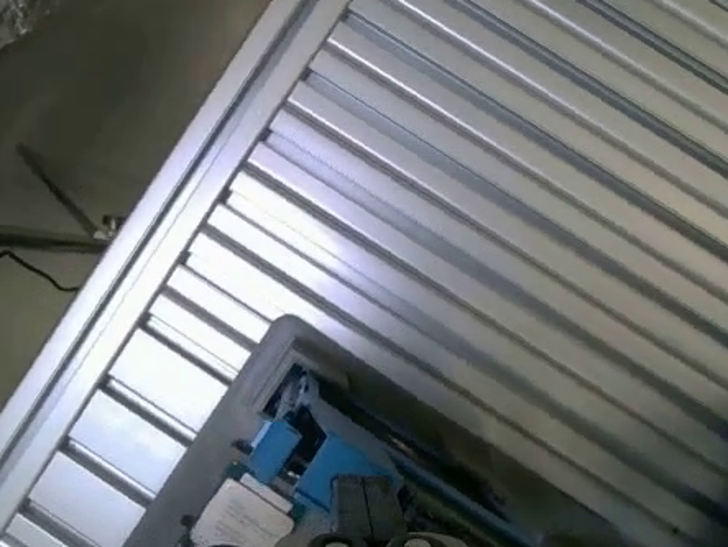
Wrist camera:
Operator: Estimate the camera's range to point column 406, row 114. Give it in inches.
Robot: 13.9
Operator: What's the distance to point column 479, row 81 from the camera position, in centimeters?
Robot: 35.4
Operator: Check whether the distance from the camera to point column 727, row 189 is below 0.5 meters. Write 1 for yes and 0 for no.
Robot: 1
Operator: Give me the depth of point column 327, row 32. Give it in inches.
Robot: 13.8
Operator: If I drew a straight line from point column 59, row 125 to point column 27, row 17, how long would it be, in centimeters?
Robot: 19.5
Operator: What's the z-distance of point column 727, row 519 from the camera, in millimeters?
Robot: 362
